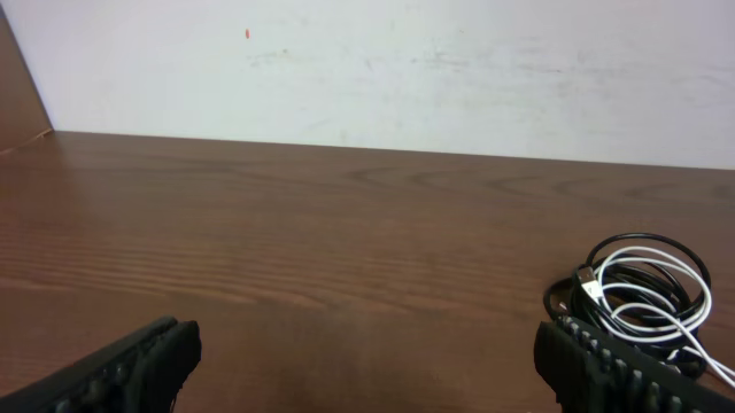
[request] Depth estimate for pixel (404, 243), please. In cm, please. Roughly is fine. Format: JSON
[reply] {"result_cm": 40}
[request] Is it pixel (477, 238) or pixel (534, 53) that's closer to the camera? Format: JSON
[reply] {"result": "pixel (477, 238)"}
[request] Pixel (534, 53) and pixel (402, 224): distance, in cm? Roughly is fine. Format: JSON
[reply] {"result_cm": 33}
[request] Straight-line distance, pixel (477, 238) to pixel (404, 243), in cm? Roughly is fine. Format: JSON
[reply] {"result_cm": 8}
